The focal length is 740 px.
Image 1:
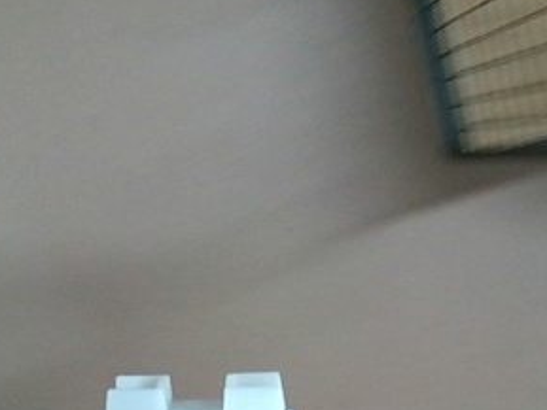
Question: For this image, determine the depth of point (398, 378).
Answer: approximately 41.2 centimeters

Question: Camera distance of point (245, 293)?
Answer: approximately 39.9 centimeters

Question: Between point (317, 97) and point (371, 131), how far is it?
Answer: approximately 3.5 centimeters

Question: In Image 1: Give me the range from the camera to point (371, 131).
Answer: approximately 40.2 centimeters

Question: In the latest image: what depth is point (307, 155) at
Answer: approximately 39.8 centimeters

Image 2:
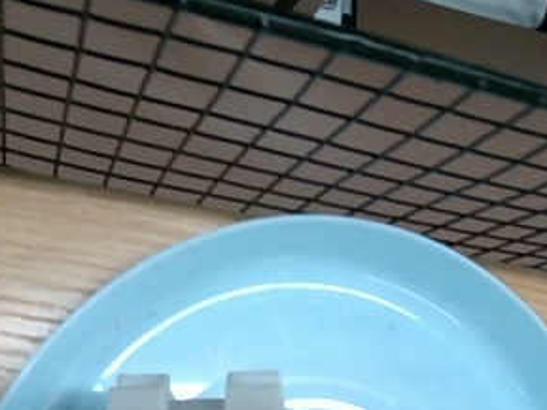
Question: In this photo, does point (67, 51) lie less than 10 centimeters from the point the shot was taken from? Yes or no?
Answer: no

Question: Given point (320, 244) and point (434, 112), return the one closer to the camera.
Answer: point (434, 112)

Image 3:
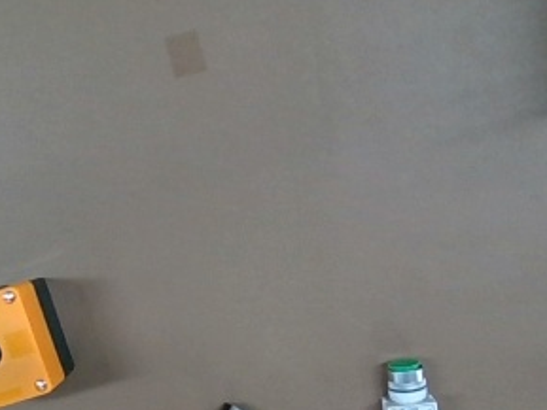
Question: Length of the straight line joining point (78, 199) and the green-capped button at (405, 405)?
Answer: approximately 28.5 centimeters

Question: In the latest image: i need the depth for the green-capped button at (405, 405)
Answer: approximately 52.4 centimeters

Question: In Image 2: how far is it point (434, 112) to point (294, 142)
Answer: approximately 3.8 centimeters

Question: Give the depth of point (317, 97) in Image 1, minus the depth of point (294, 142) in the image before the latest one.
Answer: 19.7 centimeters

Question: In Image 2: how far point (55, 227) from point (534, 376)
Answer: approximately 16.7 centimeters

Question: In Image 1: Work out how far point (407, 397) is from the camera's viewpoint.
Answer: approximately 41.4 centimeters

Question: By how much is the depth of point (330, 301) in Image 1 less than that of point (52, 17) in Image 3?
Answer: 13.7 centimeters

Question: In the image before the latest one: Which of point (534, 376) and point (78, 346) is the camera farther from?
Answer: point (534, 376)

